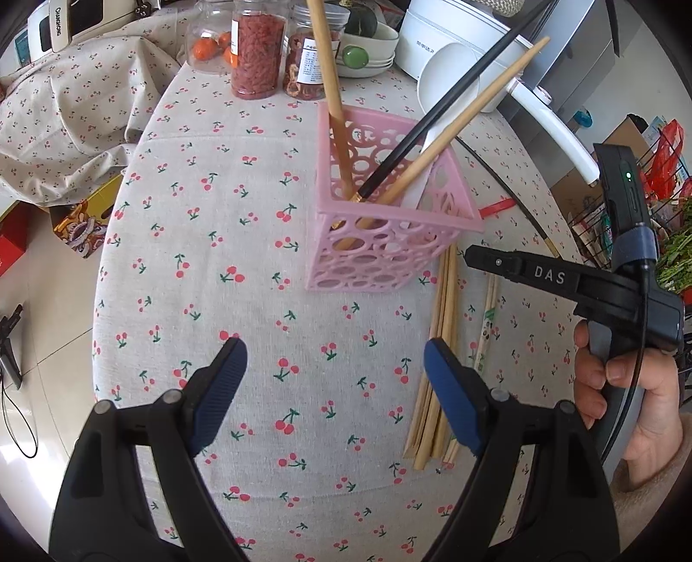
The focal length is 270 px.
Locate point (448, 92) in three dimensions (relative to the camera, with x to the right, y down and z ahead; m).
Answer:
(0.061, -0.096, 0.109)

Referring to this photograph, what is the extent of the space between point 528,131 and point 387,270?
0.978 metres

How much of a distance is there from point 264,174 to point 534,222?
32.7 centimetres

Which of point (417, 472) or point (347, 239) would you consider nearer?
point (347, 239)

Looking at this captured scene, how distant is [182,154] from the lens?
20.4cm

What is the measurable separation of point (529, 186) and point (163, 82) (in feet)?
2.085

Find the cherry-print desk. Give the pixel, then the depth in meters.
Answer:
[195, 242], 0.179 meters

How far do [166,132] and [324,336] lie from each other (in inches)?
10.03

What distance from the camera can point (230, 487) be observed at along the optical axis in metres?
0.119

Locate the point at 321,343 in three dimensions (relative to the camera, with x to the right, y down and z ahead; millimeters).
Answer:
(-8, 47, 172)

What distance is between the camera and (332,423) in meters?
0.152

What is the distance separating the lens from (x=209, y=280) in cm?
17.1

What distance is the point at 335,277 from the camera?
0.544ft

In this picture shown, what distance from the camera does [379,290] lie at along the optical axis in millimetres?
190

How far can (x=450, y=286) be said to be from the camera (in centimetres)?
19.8

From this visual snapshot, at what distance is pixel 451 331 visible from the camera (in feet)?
0.606

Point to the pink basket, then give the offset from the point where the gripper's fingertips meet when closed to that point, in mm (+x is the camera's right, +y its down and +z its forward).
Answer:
(381, 242), offset (23, -49, -6)

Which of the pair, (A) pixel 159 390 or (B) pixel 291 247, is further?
(B) pixel 291 247
